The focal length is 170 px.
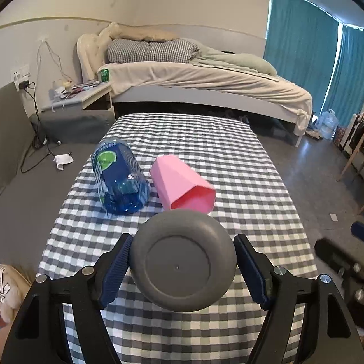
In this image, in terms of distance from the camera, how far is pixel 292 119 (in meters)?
1.296

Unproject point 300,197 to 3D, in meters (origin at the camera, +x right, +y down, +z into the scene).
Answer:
(0.819, 0.094, 0.992)

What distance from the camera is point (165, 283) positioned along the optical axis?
0.286 ft

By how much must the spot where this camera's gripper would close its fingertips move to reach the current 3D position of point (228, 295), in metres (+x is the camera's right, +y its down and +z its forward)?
(0.052, 0.085, 0.031)

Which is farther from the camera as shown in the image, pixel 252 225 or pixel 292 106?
pixel 292 106

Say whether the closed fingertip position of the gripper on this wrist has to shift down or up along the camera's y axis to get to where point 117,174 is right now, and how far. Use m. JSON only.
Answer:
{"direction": "up", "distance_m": 0.052}

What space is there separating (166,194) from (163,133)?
0.808 feet

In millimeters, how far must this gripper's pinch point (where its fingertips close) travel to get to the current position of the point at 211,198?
99

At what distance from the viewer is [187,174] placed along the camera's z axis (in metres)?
0.214

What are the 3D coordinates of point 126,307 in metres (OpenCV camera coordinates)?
(-0.060, 0.134, 0.143)

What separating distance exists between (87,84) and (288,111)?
1.695 metres

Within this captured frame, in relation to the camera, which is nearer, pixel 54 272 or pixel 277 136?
pixel 54 272

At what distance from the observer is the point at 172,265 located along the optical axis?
0.090 meters

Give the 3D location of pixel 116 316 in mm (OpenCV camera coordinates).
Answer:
(-71, 143, 132)

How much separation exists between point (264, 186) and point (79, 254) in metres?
0.319

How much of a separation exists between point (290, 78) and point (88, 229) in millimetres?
3437

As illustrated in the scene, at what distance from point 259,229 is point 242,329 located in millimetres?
143

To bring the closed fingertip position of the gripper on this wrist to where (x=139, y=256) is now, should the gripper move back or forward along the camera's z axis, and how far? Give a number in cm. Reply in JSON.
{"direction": "back", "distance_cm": 3.5}

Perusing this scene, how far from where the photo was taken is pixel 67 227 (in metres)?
0.207

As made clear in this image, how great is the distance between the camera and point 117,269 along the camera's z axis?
79 mm

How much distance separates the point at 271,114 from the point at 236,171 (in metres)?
1.353

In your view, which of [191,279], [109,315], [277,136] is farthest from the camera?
[277,136]

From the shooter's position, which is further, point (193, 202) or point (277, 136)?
point (277, 136)

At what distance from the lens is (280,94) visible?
117.0cm

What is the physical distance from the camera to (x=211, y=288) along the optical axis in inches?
3.26

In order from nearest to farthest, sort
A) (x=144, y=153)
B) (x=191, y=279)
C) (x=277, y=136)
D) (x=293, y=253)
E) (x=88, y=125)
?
(x=191, y=279) → (x=293, y=253) → (x=144, y=153) → (x=88, y=125) → (x=277, y=136)

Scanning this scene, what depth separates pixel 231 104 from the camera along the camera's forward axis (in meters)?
1.314
